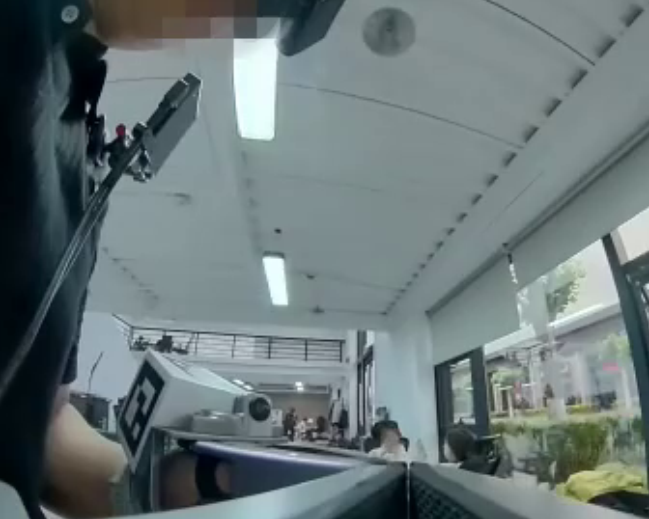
<question>Could you figure out which of pixel (x=493, y=136) and pixel (x=476, y=328) is farther away?</question>
<answer>pixel (x=476, y=328)</answer>
<question>What's the straight distance from pixel (x=476, y=328) over to pixel (x=458, y=184) (centimetres)? Digits only.</question>
<answer>124</answer>
<question>How much distance lies between pixel (x=335, y=197) and pixel (x=282, y=101), point to point (centimetres)? Digits only.</question>
<answer>81</answer>
<question>Tell me how far into the scene pixel (x=279, y=228) sits, measured from the camera. Give it in centimetres. Digits only.</question>
<answer>260</answer>
<question>Please identify which of pixel (x=458, y=184) and pixel (x=282, y=101) is nearest the camera.</question>
<answer>pixel (x=282, y=101)</answer>
